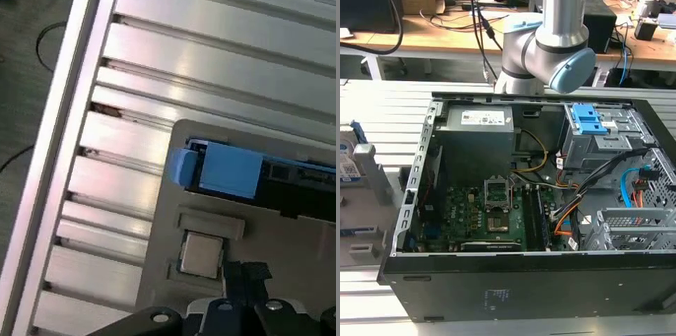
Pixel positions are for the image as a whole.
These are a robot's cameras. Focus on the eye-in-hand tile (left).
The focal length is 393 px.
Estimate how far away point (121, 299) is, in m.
0.34
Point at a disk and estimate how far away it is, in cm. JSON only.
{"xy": [299, 182], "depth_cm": 18.4}
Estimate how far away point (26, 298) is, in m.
0.33
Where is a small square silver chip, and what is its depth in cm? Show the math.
Position in the image: (201, 254)
Edge pixels: (197, 274), (206, 235)
Size in pixels = √((206 − 197)² + (274 − 235)²) = 40 px
Actual size ≈ 3.2 cm
Distance from the camera = focal length × actual size / size in pixels = 393 × 3.2 / 40 = 31.4 cm
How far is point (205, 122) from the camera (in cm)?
34.0
